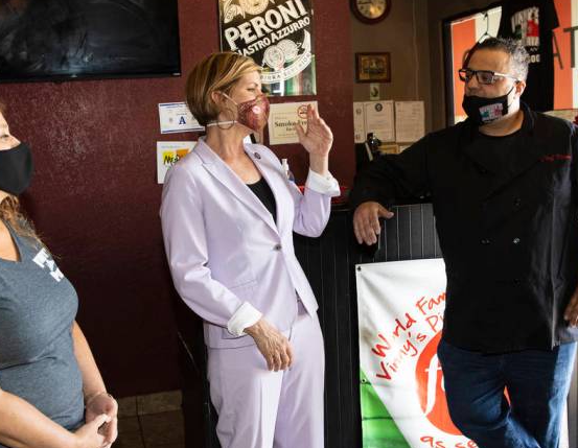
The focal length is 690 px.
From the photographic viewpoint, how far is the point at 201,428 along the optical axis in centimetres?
266

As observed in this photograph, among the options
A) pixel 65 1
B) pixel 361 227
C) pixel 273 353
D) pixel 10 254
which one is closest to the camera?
pixel 10 254

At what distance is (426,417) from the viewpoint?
9.09 feet

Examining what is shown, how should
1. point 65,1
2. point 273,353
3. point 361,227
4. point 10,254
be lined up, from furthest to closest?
point 65,1 → point 361,227 → point 273,353 → point 10,254

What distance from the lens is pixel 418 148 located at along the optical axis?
2.37 m

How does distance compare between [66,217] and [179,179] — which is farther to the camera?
[66,217]

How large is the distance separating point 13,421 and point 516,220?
5.02 feet

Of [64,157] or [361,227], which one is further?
[64,157]

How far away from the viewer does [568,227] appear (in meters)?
2.20

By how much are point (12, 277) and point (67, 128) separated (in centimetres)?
237

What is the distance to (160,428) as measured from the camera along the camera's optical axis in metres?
3.69

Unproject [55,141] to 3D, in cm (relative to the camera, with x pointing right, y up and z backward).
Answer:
(-123, 44, -359)

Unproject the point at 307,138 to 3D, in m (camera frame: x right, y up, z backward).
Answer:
(0.06, 0.27, -2.18)

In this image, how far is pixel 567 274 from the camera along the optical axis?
2231 millimetres

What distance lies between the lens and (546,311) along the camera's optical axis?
7.07 ft

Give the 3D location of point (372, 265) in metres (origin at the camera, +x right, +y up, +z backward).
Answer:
(0.32, -0.16, -2.65)

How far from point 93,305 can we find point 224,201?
6.60ft

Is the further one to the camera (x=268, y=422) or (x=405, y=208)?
(x=405, y=208)

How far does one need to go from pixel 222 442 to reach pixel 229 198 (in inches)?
29.9

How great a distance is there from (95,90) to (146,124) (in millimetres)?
319

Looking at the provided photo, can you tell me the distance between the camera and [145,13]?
140 inches

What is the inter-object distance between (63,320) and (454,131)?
56.1 inches

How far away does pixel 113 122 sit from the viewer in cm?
366
